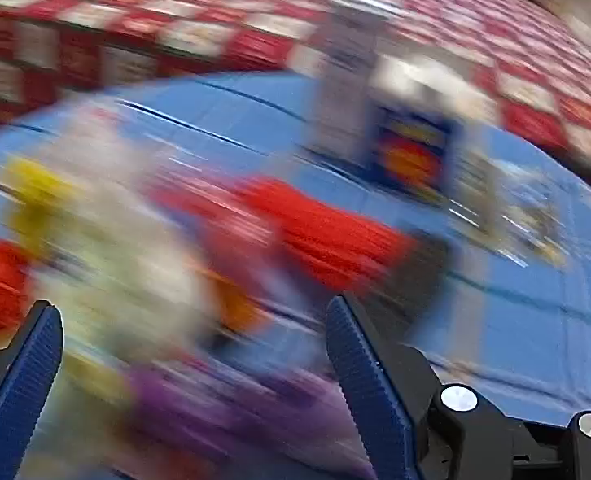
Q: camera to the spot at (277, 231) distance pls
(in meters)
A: Estimated at 0.280 meters.
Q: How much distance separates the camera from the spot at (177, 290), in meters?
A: Maybe 0.185 meters.
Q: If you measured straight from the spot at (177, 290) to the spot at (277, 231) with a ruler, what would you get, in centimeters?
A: About 10.4 centimeters apart.
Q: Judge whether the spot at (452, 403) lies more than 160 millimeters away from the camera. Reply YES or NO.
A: NO
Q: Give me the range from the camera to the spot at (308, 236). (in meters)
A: Somewhere near 0.270 meters.
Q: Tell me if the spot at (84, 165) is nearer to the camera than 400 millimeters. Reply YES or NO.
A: YES
